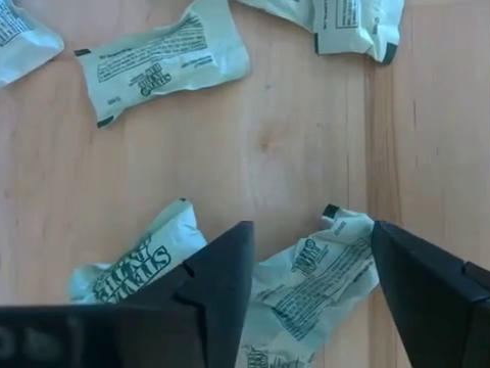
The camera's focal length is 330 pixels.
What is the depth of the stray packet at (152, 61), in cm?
11.7
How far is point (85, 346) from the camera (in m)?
0.035
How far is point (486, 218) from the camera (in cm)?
11.0
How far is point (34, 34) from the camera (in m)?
0.120
